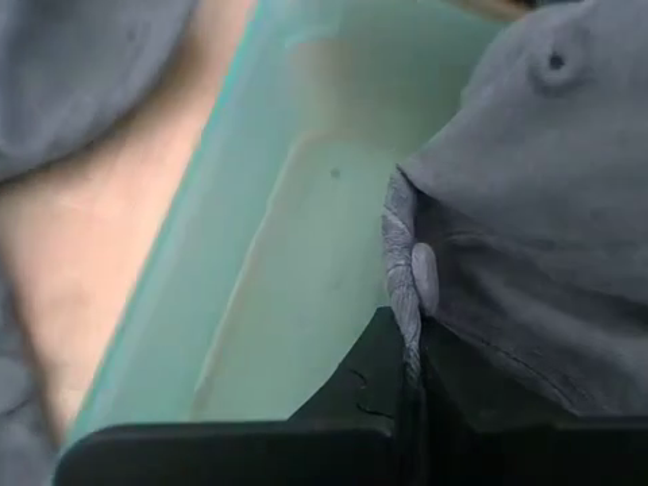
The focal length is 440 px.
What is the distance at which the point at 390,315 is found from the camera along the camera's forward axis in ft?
0.338

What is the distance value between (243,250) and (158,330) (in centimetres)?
3.9

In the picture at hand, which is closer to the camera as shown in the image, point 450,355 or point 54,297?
point 450,355

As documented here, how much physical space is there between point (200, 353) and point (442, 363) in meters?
0.099

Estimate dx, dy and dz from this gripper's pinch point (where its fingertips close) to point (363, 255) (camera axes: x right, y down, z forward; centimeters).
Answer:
(-0.4, -1.6, 4.8)

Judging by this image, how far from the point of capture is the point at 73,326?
150 mm

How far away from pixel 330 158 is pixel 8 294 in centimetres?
11.8

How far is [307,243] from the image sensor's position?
0.513 feet

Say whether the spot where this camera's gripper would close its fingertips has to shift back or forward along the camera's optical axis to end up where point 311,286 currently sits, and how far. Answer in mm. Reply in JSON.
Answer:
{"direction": "forward", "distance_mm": 45}

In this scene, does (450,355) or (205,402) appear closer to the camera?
(450,355)

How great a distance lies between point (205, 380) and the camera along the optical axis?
148mm

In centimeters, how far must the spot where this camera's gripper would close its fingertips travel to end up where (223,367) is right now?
6.9

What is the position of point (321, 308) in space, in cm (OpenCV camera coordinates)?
(-0.1, 2.3, 15.3)

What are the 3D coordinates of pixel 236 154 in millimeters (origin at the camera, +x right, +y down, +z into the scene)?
(-31, -32, 162)

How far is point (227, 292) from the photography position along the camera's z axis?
0.153 metres

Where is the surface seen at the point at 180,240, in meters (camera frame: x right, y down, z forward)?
(-0.050, -0.001, 0.156)

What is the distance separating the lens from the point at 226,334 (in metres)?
0.151

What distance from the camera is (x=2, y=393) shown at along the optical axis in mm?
146

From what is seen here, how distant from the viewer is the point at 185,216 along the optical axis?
0.157 m

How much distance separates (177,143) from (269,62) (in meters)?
0.046

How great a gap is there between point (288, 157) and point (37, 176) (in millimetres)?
87

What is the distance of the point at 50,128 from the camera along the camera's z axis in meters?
0.156

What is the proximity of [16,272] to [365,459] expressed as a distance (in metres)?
0.159

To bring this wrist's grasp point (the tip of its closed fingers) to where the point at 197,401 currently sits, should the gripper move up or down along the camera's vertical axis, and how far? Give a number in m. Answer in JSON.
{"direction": "down", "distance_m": 0.032}

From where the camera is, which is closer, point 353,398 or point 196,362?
point 353,398
